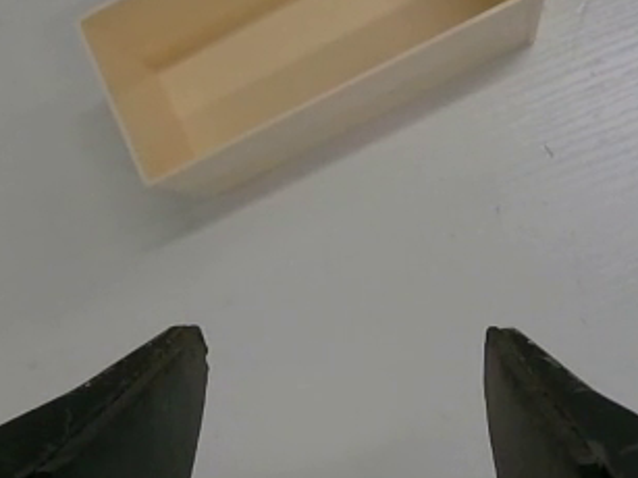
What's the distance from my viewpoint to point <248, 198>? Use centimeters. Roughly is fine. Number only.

38

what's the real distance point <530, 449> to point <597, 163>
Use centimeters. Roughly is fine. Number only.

27

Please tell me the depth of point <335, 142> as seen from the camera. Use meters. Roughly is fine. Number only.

0.37

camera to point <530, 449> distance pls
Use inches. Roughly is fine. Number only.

4

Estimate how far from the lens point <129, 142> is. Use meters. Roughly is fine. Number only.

0.32

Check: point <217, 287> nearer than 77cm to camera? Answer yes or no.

yes

